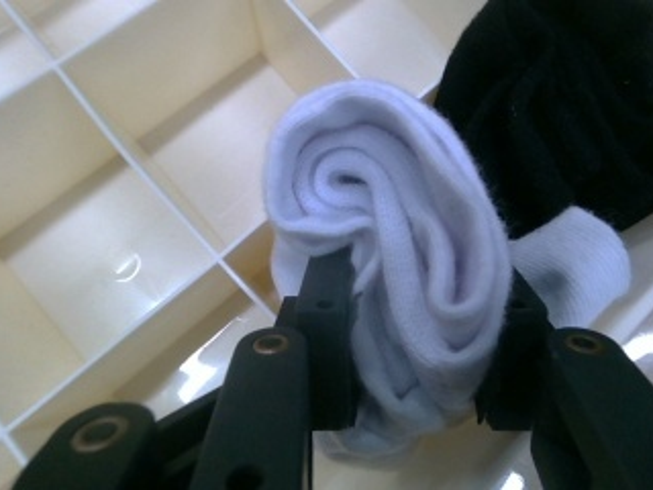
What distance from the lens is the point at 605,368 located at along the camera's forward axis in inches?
2.36

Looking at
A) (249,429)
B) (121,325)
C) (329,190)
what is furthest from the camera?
(121,325)

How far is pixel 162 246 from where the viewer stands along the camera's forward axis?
15.3cm

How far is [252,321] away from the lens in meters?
0.150

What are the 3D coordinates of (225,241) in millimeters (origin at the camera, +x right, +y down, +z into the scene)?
(-34, -1, 154)

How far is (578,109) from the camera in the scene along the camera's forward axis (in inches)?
3.78

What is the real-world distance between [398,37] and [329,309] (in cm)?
13.3

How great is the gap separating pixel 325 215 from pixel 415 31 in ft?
0.385

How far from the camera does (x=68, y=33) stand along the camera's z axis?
0.164 metres

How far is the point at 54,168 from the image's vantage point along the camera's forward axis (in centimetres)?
14.1

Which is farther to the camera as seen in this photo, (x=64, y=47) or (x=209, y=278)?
(x=64, y=47)

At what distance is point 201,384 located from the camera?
0.146m

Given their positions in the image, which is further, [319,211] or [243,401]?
[319,211]

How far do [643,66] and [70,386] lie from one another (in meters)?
0.147

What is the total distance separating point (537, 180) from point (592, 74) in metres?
0.029

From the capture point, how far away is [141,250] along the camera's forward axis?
0.501 ft

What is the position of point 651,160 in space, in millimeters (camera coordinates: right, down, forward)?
(72, -19, 92)
